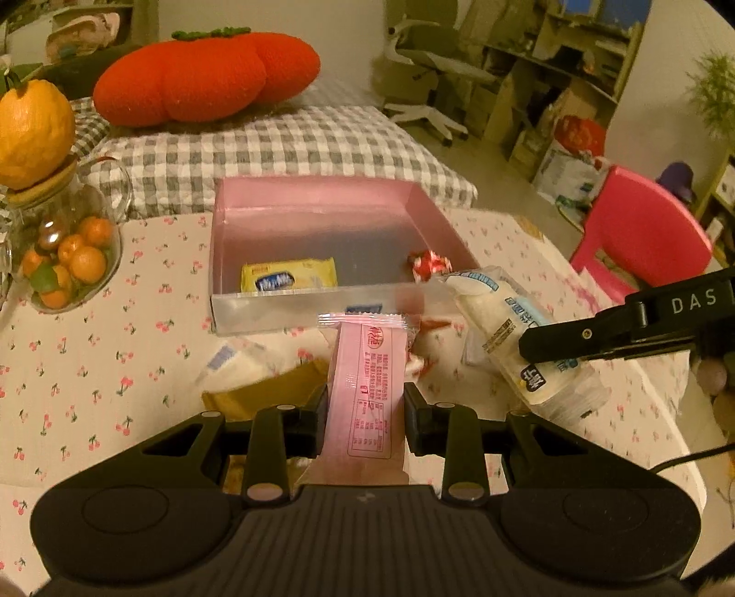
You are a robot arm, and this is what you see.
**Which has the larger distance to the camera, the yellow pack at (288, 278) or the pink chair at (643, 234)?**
The pink chair

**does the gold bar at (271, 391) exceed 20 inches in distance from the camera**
No

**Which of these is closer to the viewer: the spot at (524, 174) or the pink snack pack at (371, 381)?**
The pink snack pack at (371, 381)

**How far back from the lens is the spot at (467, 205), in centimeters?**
~52.9 centimeters

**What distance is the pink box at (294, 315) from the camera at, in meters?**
~0.273 meters

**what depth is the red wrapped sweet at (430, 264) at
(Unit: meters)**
~0.333 meters

